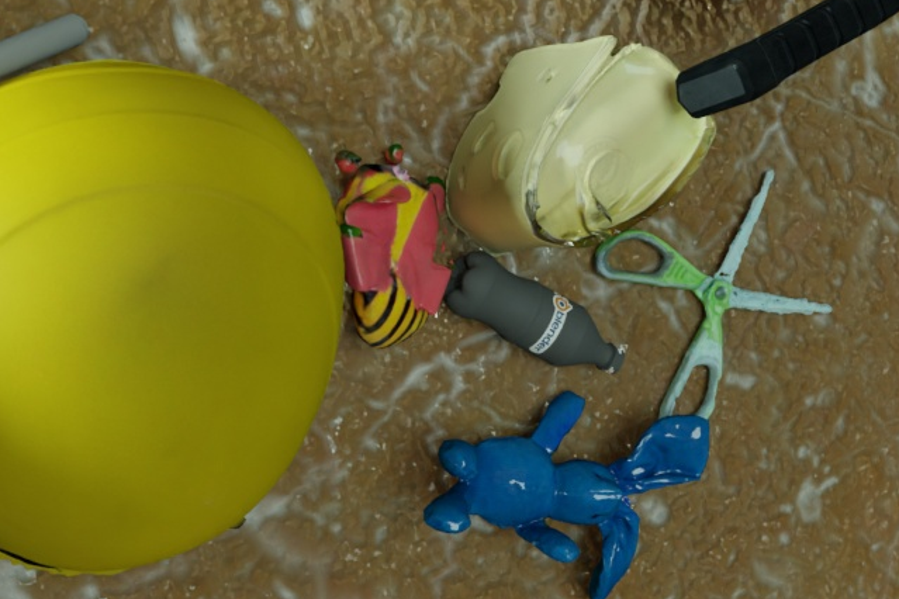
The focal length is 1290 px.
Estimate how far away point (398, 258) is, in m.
0.631
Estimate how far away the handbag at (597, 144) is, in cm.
66.6
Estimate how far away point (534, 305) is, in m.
0.680
